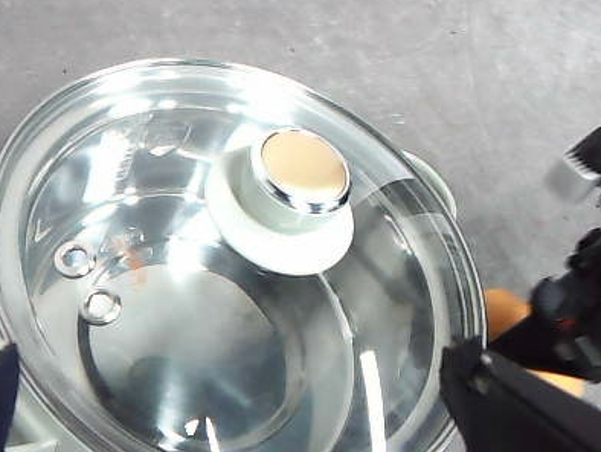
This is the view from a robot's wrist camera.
Is the fingertip distance to the lid at pixel x=221, y=300 shorter than 60 cm?
yes

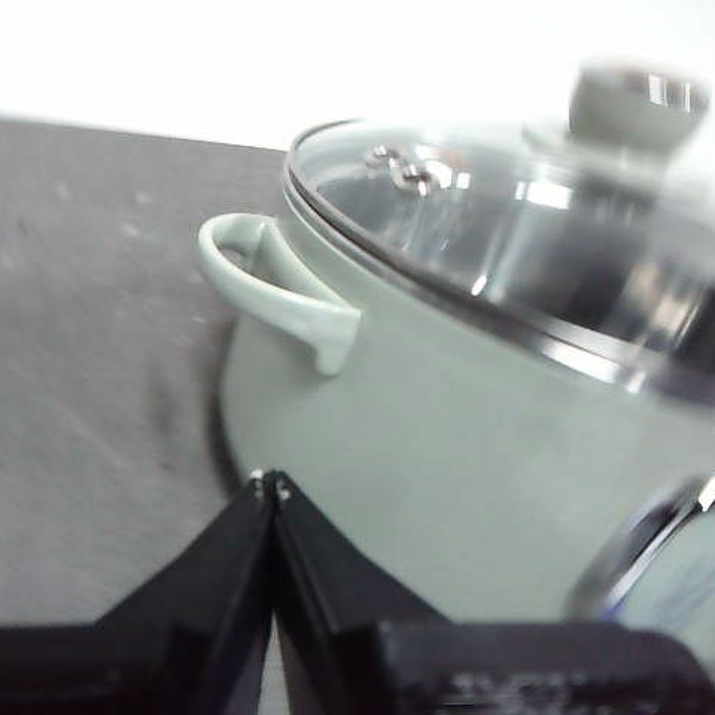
Is the fingertip distance to the handle at pixel x=274, y=291 shorter than 12 cm?
yes

